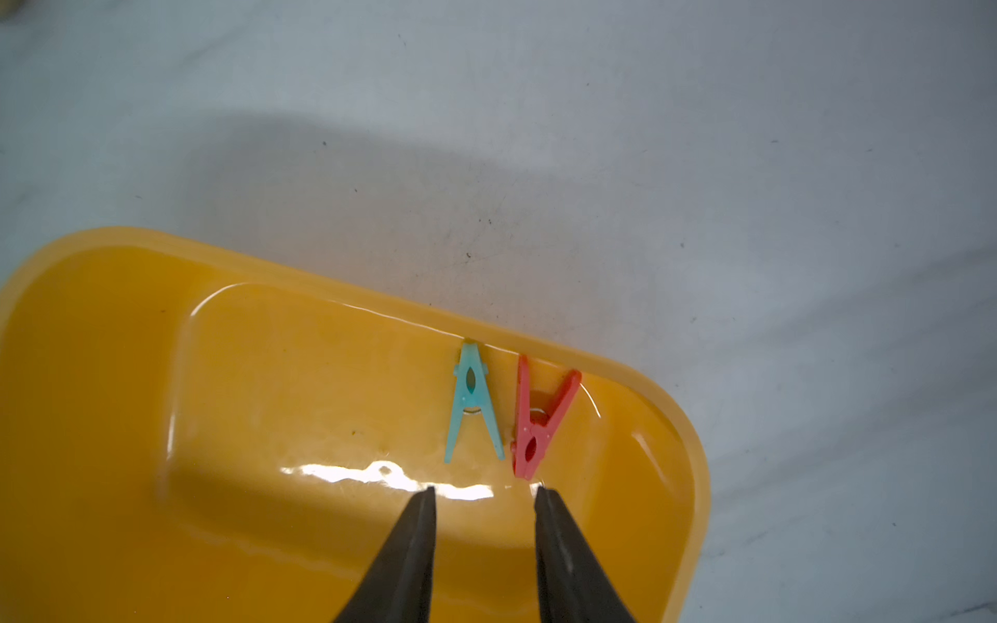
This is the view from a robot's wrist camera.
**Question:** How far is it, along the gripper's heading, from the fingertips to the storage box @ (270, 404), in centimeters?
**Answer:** It's 7.2 centimeters.

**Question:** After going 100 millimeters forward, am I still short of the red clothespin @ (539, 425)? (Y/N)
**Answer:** N

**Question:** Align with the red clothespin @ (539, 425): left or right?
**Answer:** Right for the red clothespin @ (539, 425).

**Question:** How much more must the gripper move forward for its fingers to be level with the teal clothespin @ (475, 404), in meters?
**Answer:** Around 0.071 meters to go.

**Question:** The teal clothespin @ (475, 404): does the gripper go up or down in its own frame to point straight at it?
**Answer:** It's down.

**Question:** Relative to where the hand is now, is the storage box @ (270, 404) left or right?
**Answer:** Easy: left.

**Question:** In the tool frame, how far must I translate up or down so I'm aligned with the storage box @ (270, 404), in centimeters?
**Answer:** The gripper's vertical error to the storage box @ (270, 404), expressed in its own frame, is 2.8 centimeters down.

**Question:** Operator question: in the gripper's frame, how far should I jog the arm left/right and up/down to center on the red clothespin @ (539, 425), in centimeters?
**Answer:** Shift 2.3 centimeters to the right and 3.2 centimeters down.

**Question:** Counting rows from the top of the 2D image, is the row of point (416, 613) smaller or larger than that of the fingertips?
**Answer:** The row number is larger for point (416, 613).

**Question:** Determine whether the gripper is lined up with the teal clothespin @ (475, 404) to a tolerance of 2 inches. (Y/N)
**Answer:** Y

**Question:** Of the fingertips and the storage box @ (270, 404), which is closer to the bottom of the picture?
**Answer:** The fingertips are closer to the bottom edge than the storage box @ (270, 404).

